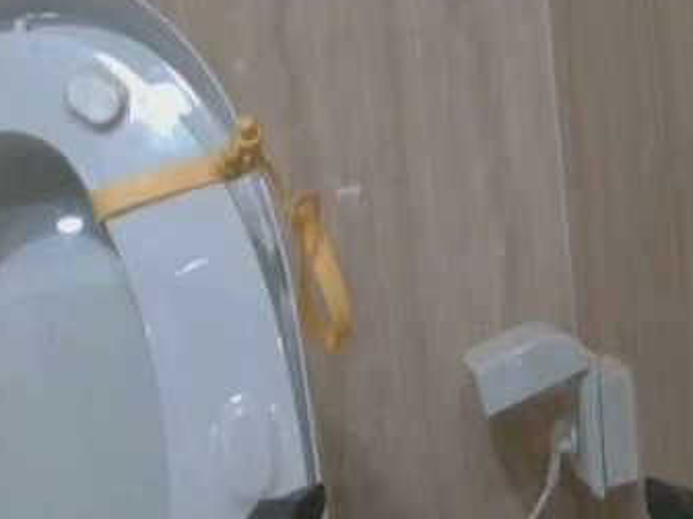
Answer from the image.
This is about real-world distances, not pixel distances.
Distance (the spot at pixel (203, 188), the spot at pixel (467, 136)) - 35.1 cm
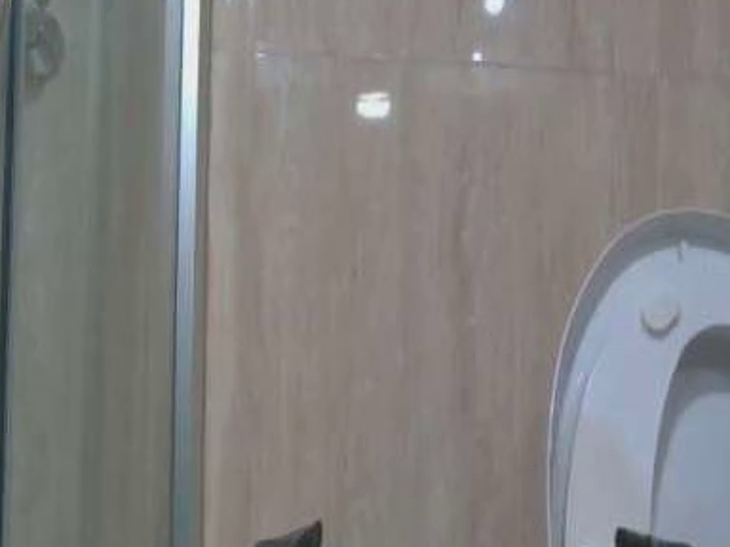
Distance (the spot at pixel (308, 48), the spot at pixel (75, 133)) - 39.4 cm
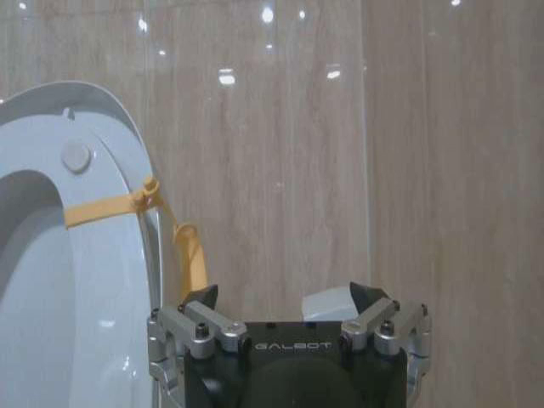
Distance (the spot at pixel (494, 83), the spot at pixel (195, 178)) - 46.6 cm
